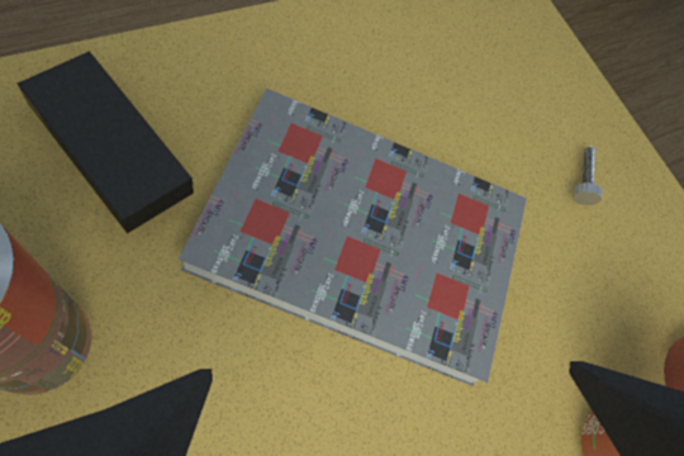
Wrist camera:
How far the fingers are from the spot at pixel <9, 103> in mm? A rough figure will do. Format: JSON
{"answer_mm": 317}
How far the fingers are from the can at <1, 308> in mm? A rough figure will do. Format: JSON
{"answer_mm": 129}
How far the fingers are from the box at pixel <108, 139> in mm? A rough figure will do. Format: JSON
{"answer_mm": 249}
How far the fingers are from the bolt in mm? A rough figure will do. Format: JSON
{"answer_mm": 303}
